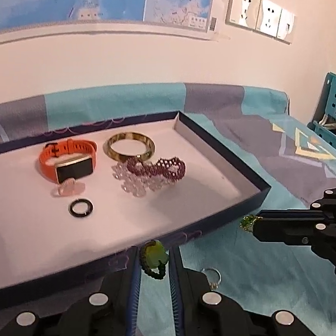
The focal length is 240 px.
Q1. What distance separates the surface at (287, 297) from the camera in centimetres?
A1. Its depth is about 17.3 cm.

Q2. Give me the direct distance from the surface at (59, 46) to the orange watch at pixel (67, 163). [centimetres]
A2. Straight line: 19.9 cm.

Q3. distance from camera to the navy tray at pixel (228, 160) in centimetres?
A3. 29.3 cm, roughly.

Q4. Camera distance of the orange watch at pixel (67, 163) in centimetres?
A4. Maybe 22.8 cm.

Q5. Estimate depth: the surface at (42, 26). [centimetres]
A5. Maybe 26.2 cm.

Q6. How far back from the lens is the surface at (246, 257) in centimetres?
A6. About 20.4 cm from the camera.

